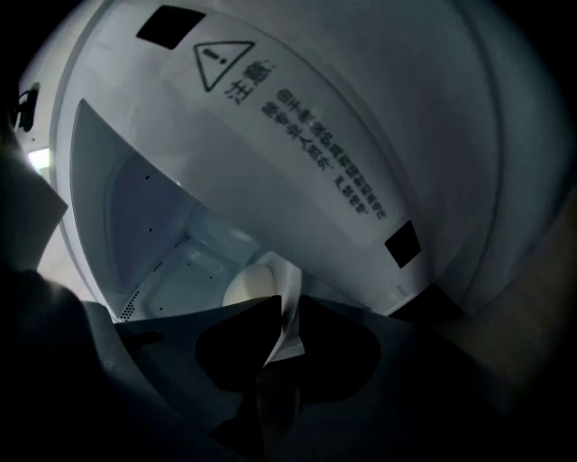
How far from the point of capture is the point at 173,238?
0.839 feet

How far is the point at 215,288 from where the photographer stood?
28.6 centimetres

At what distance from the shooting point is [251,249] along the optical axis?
318 millimetres

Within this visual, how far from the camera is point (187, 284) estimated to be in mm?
240

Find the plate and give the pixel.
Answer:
(252,281)

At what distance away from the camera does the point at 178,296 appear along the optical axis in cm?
20.8

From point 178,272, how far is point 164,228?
0.323 feet

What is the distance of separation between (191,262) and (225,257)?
98 millimetres

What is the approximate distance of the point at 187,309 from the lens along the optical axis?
206 millimetres

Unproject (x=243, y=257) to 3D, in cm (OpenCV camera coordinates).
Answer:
(-12.8, 7.4, 35.3)

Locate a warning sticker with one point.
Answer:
(297,135)

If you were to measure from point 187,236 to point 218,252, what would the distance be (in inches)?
3.70

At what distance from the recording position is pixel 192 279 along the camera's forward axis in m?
0.258

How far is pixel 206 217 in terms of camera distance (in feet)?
1.039

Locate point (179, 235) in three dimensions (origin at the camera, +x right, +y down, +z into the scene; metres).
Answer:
(-0.274, 0.013, 0.279)
